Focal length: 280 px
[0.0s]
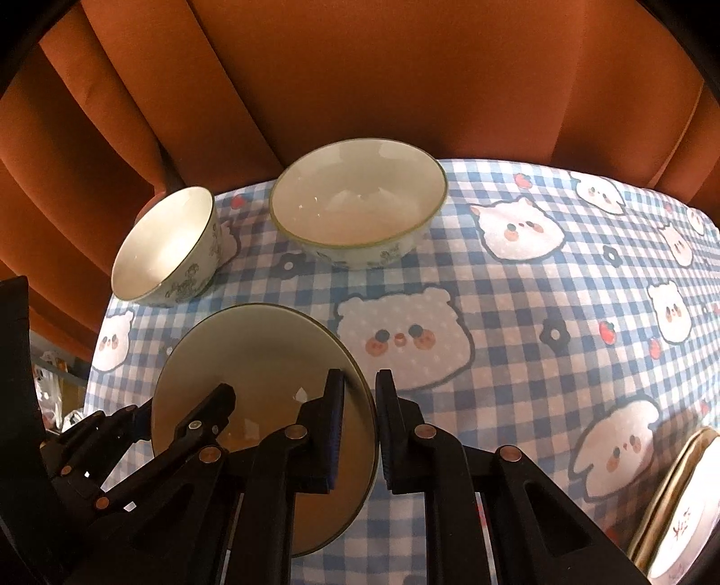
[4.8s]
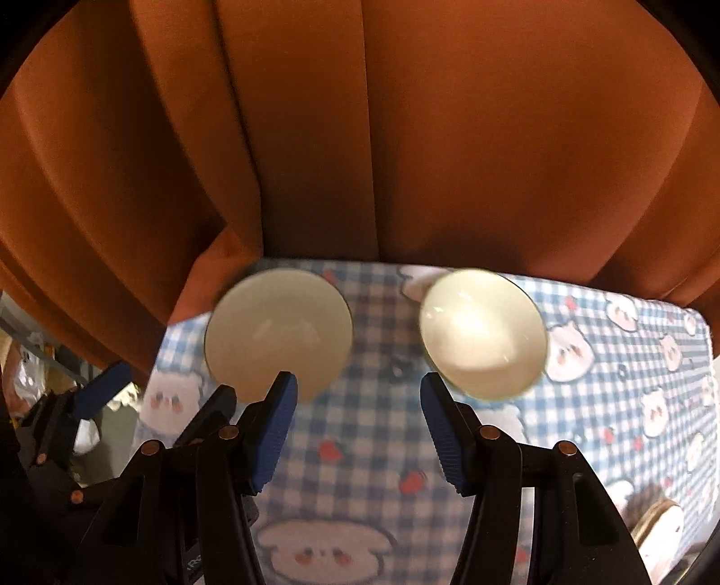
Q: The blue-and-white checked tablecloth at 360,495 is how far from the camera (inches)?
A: 8.1 inches
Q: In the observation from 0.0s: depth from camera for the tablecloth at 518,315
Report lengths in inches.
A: 7.6 inches
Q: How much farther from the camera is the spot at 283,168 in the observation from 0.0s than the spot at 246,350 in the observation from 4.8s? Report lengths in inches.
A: 2.2 inches
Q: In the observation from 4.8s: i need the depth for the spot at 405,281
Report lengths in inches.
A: 12.9 inches
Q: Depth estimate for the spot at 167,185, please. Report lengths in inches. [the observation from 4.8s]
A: 10.1 inches
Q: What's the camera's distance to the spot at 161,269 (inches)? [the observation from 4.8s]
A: 12.5 inches
